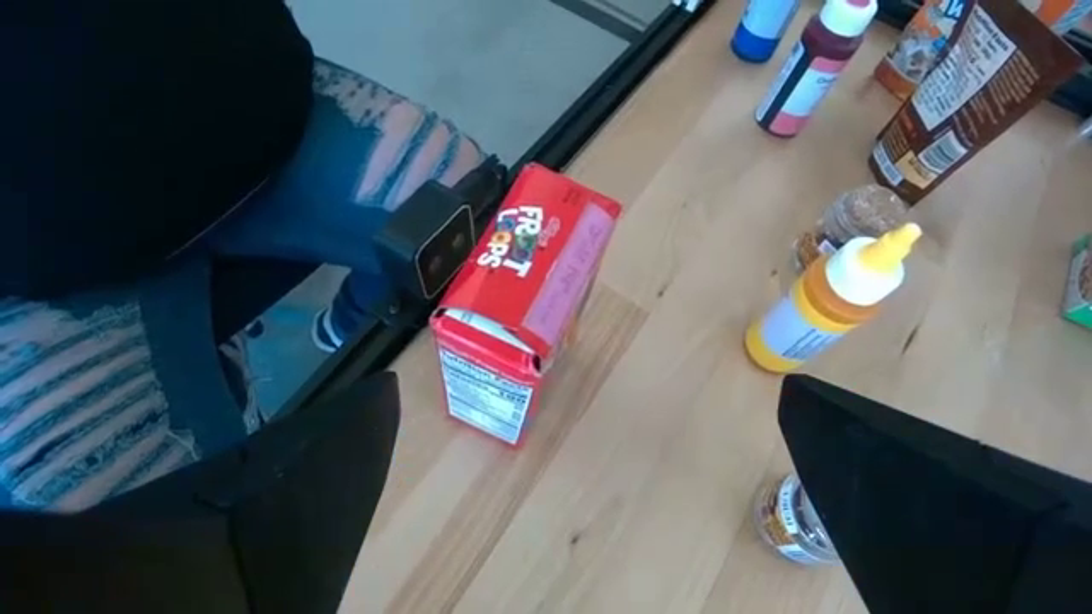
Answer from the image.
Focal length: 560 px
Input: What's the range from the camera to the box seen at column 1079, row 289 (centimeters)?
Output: About 34.8 centimeters
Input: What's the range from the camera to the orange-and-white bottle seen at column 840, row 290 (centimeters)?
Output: About 24.0 centimeters
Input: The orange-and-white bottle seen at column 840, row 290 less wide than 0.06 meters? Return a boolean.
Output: True
